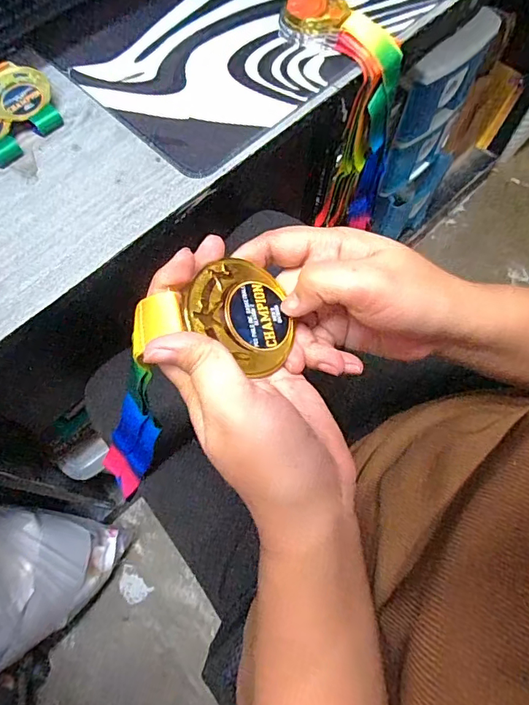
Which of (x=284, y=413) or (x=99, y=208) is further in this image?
(x=99, y=208)

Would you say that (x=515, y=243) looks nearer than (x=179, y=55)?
No

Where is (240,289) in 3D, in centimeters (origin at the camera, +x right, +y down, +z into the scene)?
(-1.4, -3.5, 24.5)

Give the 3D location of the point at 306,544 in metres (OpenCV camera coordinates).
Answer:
(0.017, 0.082, 0.205)

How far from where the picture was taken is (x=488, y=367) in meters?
0.295

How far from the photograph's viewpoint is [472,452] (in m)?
0.310

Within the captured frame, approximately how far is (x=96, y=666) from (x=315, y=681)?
0.830 m

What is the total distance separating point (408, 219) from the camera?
100.7 centimetres

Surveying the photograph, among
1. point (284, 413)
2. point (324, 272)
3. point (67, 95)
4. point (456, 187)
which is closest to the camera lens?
point (284, 413)

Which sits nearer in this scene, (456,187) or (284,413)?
(284,413)

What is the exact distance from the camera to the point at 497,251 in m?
1.175

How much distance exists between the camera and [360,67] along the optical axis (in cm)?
44.5

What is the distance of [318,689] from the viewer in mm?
210

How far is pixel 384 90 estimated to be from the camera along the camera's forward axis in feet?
1.547

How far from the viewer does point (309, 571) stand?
207mm

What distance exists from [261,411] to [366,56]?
0.416 meters

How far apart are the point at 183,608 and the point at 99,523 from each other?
0.228 meters

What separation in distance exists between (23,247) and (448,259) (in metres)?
1.046

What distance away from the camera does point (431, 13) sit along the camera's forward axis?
477 mm

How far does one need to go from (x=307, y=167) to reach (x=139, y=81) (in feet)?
0.868

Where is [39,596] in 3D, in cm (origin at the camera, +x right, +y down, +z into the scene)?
(-31.5, 33.9, 63.9)

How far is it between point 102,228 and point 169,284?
203mm

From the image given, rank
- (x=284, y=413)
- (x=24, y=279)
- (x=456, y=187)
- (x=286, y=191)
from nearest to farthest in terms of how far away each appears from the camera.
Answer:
(x=284, y=413) < (x=24, y=279) < (x=286, y=191) < (x=456, y=187)
